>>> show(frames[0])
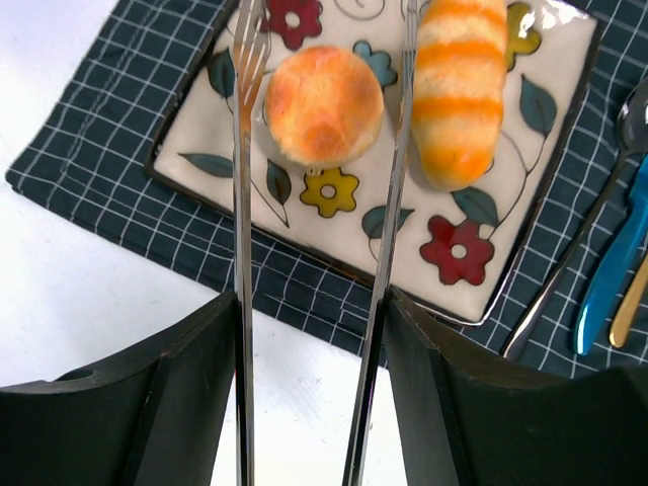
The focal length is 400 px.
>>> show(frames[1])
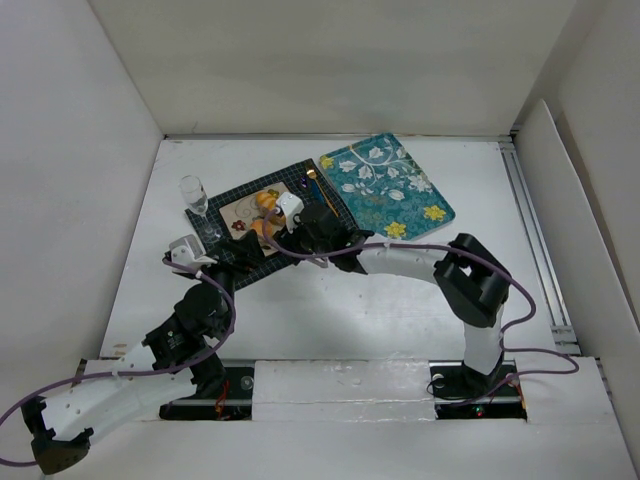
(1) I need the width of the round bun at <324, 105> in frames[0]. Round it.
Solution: 6 centimetres
